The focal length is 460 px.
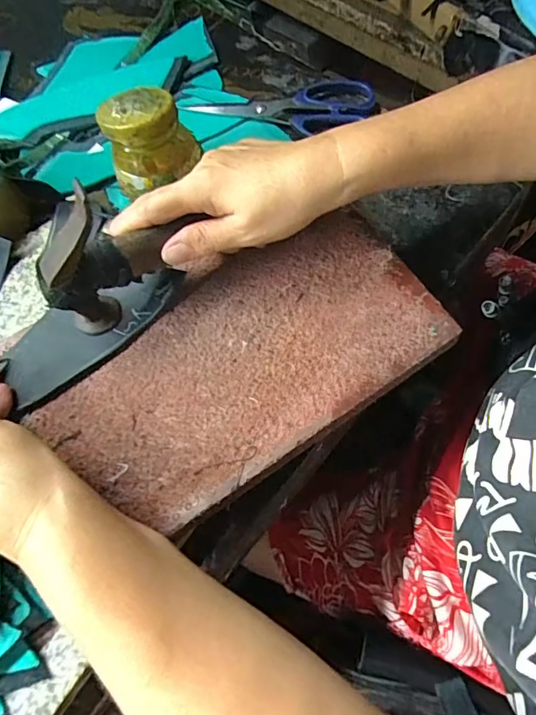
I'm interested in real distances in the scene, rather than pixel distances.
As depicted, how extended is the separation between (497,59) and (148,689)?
0.76 m

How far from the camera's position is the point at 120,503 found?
0.30 metres

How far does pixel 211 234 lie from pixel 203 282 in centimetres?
6.2

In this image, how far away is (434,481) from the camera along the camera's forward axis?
1.344 ft

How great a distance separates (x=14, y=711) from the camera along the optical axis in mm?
296

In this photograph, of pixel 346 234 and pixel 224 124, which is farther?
pixel 224 124

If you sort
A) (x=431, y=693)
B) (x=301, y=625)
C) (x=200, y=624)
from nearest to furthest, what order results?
(x=200, y=624) < (x=431, y=693) < (x=301, y=625)

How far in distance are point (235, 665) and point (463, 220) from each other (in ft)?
1.14

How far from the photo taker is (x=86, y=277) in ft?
0.95

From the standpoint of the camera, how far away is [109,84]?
47.6 cm

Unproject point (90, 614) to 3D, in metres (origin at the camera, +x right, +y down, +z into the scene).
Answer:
(-0.076, 0.114, 0.240)

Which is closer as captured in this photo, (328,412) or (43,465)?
(43,465)

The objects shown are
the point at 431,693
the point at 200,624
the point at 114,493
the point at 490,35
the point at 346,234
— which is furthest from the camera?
the point at 490,35

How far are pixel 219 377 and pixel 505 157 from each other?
9.47 inches

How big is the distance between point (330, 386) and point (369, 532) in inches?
9.50

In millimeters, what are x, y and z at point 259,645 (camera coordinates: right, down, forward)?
(0, 140, 247)

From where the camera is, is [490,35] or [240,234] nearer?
[240,234]

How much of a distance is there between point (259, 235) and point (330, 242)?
3.03 inches

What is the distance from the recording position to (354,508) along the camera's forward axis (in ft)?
1.62

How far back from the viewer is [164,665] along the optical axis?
0.757 ft

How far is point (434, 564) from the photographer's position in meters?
0.40

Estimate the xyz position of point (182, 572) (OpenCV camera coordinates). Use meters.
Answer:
(-0.040, 0.109, 0.264)

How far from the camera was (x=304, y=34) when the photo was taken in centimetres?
106.6
